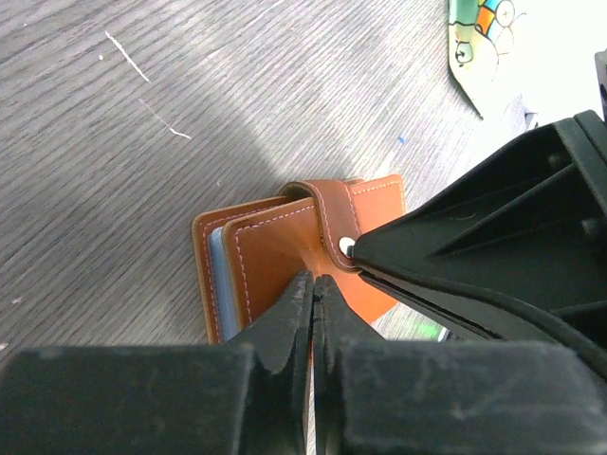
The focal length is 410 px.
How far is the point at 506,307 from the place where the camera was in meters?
0.089

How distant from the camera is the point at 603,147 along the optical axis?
0.312 feet

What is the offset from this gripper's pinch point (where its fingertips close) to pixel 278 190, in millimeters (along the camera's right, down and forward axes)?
(-13, -35, 23)

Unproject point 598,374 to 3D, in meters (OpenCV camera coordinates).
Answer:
(0.048, 0.024, 0.065)

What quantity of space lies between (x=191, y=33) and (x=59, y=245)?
0.258ft

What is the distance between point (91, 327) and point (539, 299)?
0.121 meters

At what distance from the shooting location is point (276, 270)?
13.9 cm

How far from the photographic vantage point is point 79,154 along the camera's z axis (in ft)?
0.375

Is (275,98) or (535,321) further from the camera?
(275,98)

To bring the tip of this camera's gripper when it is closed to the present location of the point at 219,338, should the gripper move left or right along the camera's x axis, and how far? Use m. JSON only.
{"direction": "left", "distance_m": 0.031}

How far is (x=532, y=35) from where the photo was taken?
301mm

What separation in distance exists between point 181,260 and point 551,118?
1.626 ft

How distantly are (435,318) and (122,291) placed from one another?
0.097 meters

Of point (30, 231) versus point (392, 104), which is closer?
point (30, 231)

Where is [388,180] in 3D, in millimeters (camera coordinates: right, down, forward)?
(39, -22, 187)

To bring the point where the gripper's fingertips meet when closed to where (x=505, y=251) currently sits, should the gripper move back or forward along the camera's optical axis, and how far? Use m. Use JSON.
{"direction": "back", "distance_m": 0.038}

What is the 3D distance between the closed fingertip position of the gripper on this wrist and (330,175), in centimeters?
6.7

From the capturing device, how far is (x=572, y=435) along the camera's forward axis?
0.096 feet

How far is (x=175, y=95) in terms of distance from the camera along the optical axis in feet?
0.441

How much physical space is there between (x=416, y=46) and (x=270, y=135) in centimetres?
14.2

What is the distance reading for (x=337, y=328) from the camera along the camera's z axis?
0.089 meters

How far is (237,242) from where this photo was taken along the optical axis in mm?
130

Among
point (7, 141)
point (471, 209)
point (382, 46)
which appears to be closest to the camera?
point (7, 141)

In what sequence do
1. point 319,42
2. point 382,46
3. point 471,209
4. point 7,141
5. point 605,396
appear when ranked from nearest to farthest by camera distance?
point 605,396, point 7,141, point 471,209, point 319,42, point 382,46

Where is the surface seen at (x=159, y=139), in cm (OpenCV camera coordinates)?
(-4.6, -2.8, 13.1)

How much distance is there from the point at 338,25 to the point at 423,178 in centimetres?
12.1

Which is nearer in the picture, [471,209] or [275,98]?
[471,209]
